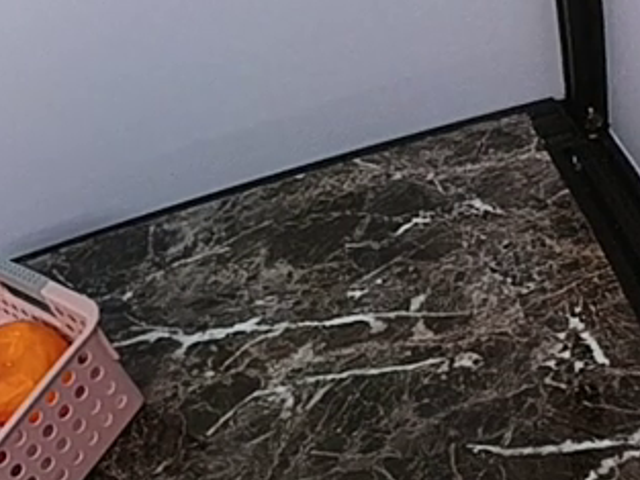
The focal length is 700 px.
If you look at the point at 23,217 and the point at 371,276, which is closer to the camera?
the point at 371,276

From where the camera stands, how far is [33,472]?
36.1 centimetres

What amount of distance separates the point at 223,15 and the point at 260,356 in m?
0.256

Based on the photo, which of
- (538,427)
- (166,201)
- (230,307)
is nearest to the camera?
(538,427)

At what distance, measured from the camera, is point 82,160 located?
0.577 m

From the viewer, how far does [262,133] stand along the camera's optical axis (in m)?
0.581

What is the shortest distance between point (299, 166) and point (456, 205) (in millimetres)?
157

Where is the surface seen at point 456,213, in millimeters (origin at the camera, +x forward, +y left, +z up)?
(482, -95, 19)

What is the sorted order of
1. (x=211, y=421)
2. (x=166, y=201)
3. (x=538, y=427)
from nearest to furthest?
(x=538, y=427) → (x=211, y=421) → (x=166, y=201)

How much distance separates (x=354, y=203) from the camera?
20.45 inches

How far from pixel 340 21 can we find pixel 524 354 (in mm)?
287

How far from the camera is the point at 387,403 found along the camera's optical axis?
1.265 ft

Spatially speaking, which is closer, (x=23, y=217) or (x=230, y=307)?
(x=230, y=307)

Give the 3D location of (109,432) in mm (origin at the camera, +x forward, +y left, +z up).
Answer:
(408, 130, -118)

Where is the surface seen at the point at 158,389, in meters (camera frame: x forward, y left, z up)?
(0.439, 0.105, -0.097)

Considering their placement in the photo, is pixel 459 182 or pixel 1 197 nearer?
pixel 459 182

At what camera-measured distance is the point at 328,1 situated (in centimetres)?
50.8

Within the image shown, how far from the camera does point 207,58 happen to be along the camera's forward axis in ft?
1.736

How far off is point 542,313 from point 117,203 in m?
0.385

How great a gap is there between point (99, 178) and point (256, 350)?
247 mm

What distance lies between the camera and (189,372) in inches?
17.43

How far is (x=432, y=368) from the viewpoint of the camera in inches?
15.52

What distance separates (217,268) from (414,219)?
0.146 meters
